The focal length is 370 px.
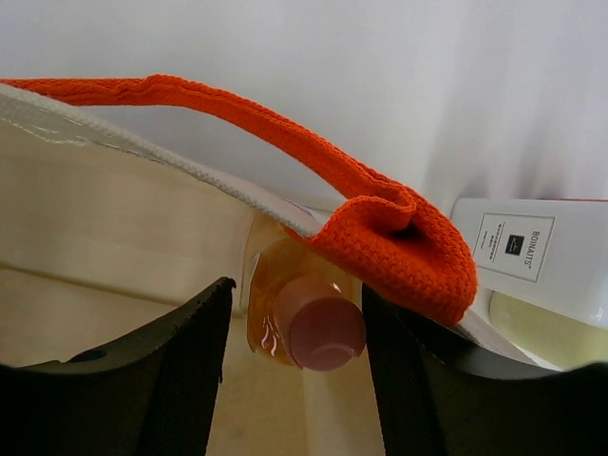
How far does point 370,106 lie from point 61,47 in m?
0.251

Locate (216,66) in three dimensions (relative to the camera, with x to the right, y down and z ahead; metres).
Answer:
(-0.072, -0.135, 0.303)

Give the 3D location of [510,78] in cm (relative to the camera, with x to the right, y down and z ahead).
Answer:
(20.6, -15.2, 36.7)

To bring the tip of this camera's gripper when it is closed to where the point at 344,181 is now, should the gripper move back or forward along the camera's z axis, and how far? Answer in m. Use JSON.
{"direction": "back", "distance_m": 0.041}

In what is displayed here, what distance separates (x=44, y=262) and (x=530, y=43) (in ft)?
1.592

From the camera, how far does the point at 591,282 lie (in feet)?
0.713

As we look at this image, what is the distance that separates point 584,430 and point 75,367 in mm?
71

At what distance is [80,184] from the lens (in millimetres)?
286

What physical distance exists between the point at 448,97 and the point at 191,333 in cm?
34.5

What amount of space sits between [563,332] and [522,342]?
5.5 centimetres

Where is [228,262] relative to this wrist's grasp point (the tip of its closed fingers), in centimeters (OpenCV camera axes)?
(-6.0, 0.7, 16.8)

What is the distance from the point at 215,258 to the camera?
0.315 meters

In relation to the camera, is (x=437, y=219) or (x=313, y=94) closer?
(x=437, y=219)

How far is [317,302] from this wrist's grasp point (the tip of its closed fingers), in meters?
0.036

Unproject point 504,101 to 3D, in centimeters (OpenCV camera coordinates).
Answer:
(20.1, -13.0, 36.8)

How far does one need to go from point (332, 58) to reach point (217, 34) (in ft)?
0.323

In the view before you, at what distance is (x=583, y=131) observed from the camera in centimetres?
39.4

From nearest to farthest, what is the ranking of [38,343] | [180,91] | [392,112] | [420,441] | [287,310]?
[420,441] < [287,310] < [180,91] < [38,343] < [392,112]

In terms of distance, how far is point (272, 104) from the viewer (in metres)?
0.317

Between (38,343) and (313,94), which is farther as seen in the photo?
(313,94)

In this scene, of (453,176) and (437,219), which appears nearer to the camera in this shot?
(437,219)

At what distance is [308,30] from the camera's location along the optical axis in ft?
1.041

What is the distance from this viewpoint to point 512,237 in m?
0.282

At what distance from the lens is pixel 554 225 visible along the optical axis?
24.9 centimetres

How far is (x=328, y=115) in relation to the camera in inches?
12.94

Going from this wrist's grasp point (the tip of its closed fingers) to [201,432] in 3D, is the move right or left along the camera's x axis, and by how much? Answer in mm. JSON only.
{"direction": "left", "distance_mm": 25}

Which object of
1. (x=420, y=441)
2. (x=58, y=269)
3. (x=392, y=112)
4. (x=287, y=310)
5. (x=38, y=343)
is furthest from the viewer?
(x=392, y=112)
